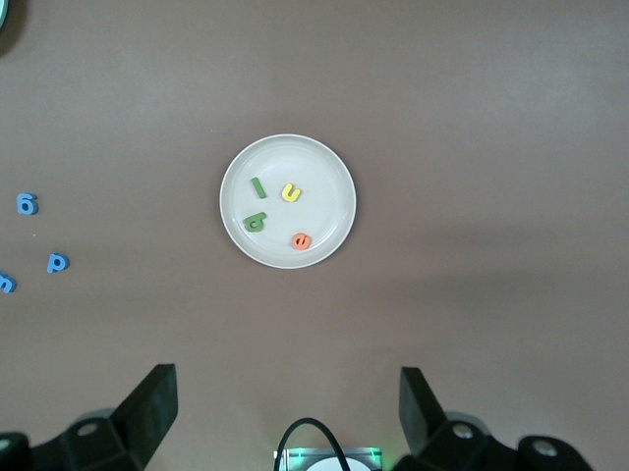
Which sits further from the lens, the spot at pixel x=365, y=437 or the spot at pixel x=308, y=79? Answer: The spot at pixel x=365, y=437 is farther.
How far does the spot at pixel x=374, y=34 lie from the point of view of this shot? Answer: 52.7 cm or so.
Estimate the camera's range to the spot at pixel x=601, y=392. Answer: It's roughly 65.3 cm from the lens.
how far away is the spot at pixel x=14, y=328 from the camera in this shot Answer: Roughly 62.8 cm.
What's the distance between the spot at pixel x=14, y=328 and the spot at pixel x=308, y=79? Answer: It comes to 62.6 cm.
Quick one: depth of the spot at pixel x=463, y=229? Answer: Around 59.0 cm.
